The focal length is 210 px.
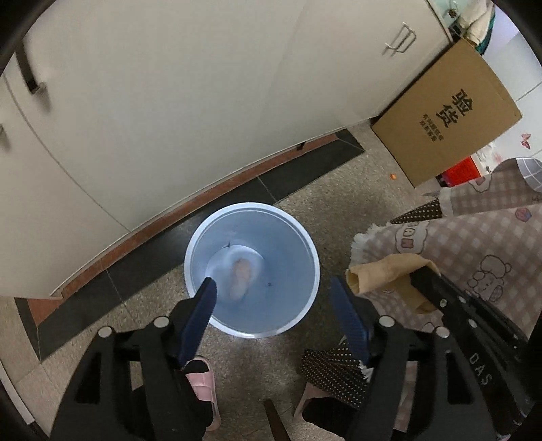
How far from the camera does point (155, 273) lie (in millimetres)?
532

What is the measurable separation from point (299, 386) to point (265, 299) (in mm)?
350

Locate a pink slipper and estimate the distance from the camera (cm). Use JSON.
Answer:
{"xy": [205, 383], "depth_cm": 43.2}

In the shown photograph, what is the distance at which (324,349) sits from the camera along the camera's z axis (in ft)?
1.976

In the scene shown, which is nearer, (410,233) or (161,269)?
(410,233)

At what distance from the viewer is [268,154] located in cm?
63.9

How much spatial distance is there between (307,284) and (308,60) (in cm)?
44.5

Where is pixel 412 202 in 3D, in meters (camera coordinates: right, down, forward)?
(0.770, -0.134, 0.952)

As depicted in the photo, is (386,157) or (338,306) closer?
(338,306)

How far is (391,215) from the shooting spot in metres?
0.859

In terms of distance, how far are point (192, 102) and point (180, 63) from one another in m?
0.082

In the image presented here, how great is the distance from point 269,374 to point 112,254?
60.2 cm

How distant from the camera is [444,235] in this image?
215 millimetres

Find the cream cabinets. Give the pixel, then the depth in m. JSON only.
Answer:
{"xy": [169, 102], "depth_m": 0.229}

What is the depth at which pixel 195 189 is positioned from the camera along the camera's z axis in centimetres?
53.9

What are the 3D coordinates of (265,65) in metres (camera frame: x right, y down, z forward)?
(-0.012, -0.263, 0.266)

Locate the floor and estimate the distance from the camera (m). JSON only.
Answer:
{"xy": [339, 190], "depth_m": 0.801}

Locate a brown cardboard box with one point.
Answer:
(447,112)

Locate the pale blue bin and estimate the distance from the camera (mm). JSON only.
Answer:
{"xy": [252, 270], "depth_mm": 598}

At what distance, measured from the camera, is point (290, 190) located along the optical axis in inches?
28.98

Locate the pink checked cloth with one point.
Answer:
(474, 258)

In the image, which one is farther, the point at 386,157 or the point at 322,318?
the point at 386,157

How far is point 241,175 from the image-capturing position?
0.675 meters
